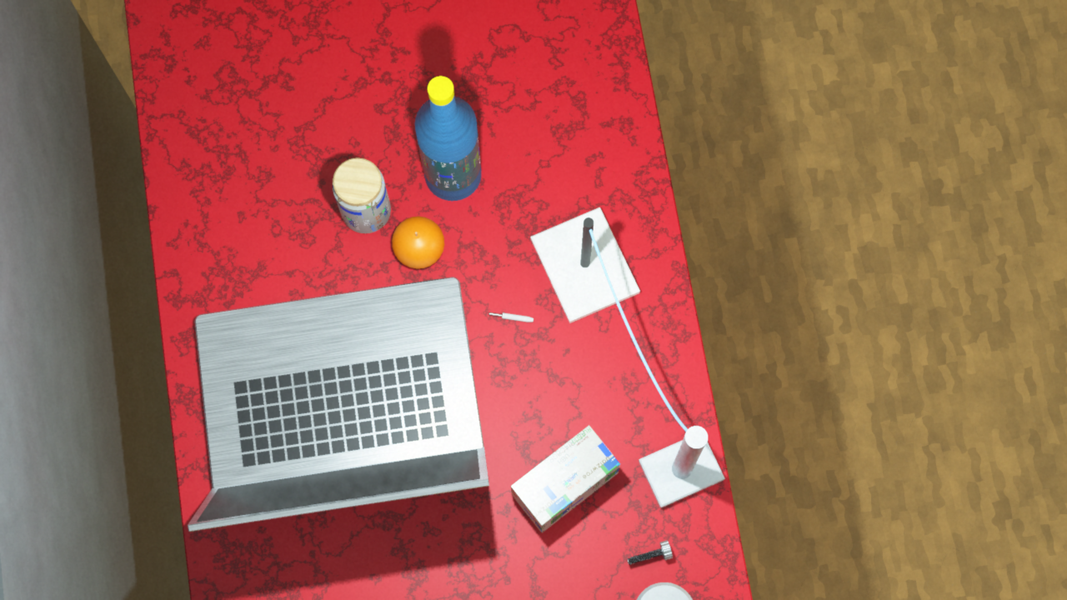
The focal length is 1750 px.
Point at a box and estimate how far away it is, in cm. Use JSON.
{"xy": [565, 478], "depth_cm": 215.4}
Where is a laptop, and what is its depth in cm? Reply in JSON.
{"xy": [338, 402], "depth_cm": 223.9}
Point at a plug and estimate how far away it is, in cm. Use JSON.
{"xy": [513, 317], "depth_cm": 227.3}
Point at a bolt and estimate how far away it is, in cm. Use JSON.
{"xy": [653, 553], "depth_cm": 218.4}
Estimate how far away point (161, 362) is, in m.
2.86
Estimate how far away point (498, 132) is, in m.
2.35
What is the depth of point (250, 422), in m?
2.23
